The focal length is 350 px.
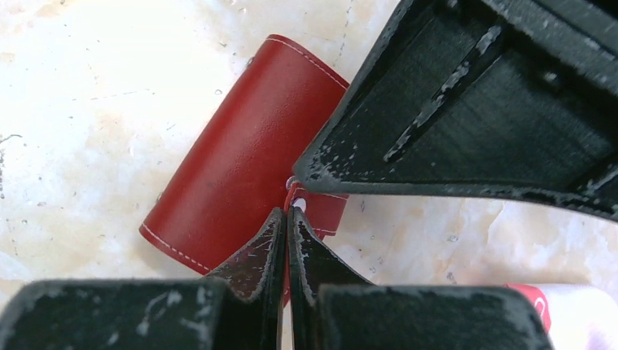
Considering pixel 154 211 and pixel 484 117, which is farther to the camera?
pixel 154 211

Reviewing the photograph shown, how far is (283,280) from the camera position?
0.331 ft

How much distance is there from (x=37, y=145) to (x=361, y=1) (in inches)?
6.71

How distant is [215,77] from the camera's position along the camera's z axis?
0.547 ft

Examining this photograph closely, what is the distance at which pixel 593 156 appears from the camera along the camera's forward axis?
0.082 metres

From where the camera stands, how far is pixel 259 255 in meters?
0.095

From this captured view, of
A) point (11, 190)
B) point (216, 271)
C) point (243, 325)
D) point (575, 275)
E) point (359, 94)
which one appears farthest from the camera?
point (575, 275)

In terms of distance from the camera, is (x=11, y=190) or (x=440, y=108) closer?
(x=440, y=108)

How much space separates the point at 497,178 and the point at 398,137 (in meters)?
0.030

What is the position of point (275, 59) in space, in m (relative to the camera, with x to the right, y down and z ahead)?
(-0.015, -0.050, 0.151)

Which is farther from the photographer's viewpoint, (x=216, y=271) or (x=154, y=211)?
(x=154, y=211)

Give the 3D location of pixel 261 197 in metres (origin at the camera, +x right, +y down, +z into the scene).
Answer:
(-0.020, 0.010, 0.151)

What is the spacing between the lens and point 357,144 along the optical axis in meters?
0.120

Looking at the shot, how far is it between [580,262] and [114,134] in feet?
1.049

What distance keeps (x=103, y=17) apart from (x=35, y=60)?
3.3cm

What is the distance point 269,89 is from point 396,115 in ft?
0.205

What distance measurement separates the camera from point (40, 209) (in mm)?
147

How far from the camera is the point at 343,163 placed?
0.123 metres

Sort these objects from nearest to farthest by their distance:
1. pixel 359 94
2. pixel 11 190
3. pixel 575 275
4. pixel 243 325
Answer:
pixel 243 325
pixel 359 94
pixel 11 190
pixel 575 275

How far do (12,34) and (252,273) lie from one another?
0.479 feet

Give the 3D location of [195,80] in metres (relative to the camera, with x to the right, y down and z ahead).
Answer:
(-0.054, -0.045, 0.164)

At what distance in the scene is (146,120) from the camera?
0.158 metres

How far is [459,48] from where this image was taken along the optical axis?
0.317 feet
